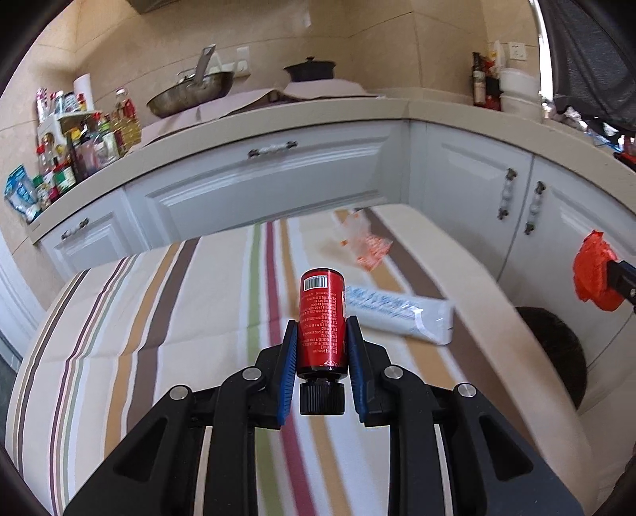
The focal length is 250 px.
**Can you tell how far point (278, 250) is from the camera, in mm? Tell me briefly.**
The camera is separated from point (278, 250) by 312 millimetres.

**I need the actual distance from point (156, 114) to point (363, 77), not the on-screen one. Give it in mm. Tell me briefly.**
The distance of point (156, 114) from point (363, 77) is about 875 millimetres.

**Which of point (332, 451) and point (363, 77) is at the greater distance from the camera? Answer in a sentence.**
In terms of distance to the camera, between point (332, 451) and point (363, 77) the larger belongs to point (363, 77).

